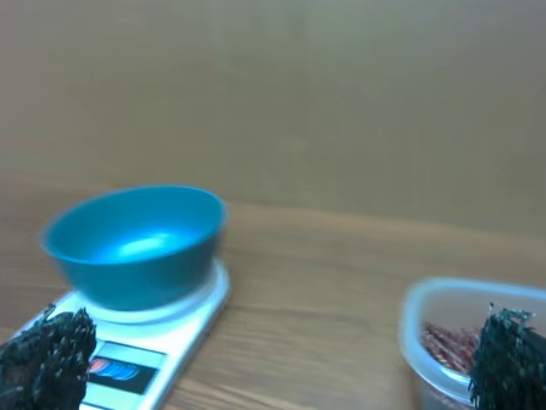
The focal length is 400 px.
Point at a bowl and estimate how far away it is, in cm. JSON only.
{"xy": [131, 244], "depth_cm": 45.1}
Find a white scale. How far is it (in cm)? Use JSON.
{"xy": [150, 338], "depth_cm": 34.6}
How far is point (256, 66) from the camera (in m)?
0.605
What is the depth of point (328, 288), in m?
0.453
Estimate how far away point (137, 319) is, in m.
0.352
